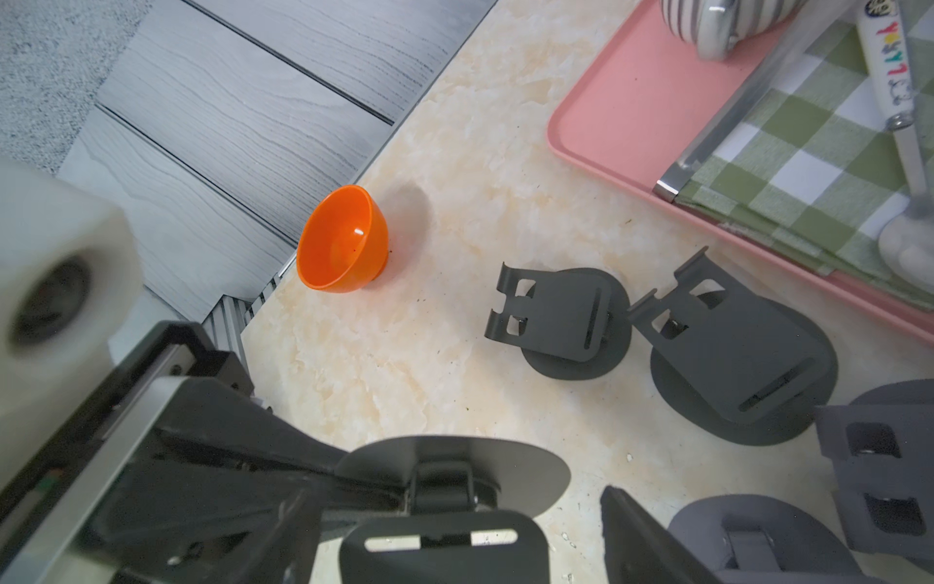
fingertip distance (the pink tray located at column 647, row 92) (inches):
13
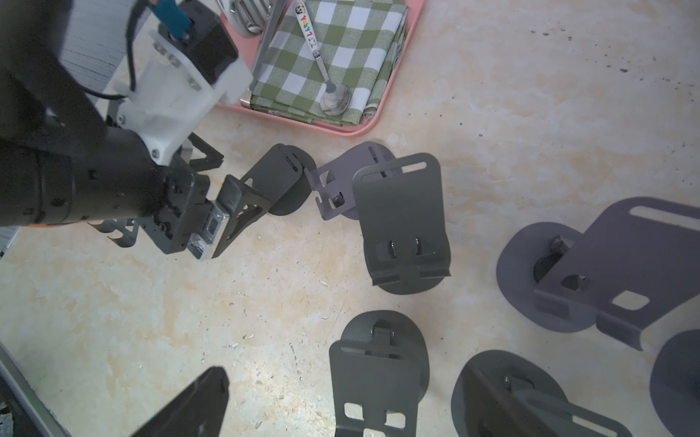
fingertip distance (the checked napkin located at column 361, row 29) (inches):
14
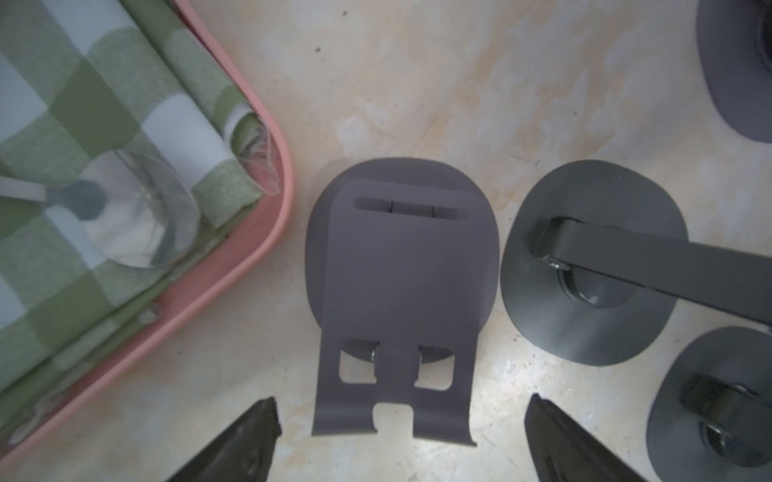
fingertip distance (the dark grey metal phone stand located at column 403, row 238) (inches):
2
